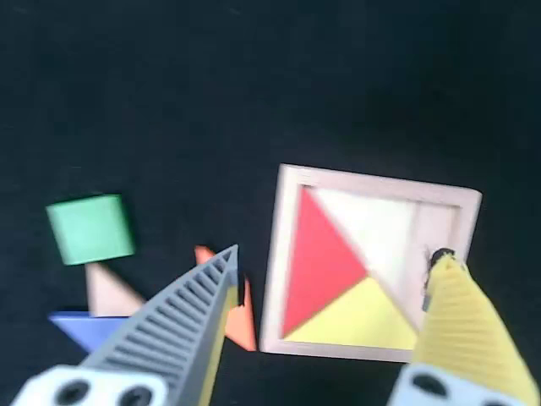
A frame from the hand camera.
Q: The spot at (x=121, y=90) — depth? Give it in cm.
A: Depth: 20.4 cm.
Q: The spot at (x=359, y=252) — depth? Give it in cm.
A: Depth: 23.6 cm.
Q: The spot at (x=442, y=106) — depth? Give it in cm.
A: Depth: 22.0 cm.
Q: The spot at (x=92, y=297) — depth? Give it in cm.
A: Depth: 22.7 cm.
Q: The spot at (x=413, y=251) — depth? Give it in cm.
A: Depth: 23.9 cm.
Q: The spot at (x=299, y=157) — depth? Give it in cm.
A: Depth: 22.0 cm.
